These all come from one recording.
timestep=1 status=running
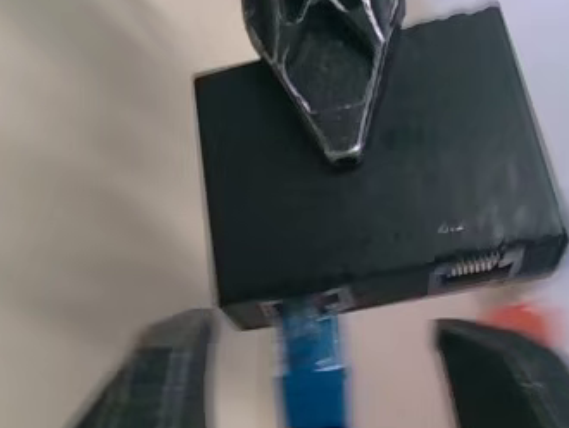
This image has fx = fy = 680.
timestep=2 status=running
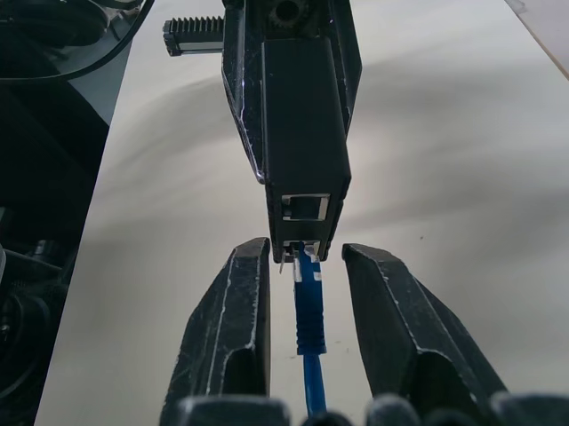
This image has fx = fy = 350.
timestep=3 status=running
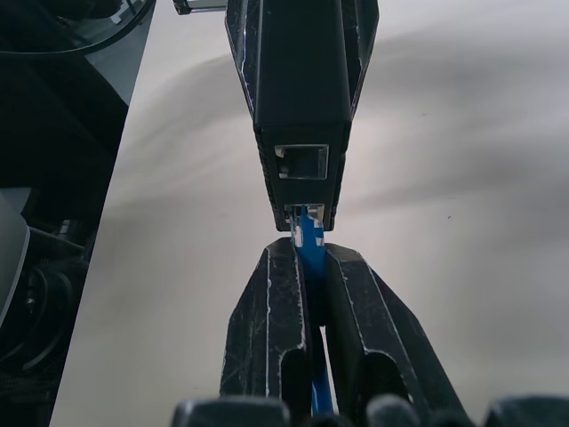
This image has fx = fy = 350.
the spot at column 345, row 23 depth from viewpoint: 8.6 centimeters.
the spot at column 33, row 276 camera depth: 29.7 centimeters.
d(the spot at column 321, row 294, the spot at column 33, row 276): 30.9 centimeters.
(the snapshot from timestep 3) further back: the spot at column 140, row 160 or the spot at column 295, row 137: The spot at column 140, row 160.
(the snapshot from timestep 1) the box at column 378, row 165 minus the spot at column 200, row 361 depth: 3.1 centimeters.
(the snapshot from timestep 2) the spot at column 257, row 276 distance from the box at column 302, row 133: 3.3 centimeters.
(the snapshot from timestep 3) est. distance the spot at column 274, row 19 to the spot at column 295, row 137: 2.6 centimeters.
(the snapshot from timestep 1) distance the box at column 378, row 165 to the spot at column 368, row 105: 1.0 centimeters.
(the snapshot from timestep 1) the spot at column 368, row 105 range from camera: 11.4 centimeters.
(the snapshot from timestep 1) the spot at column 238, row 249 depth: 11.3 centimeters.
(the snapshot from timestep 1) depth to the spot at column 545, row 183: 10.9 centimeters.
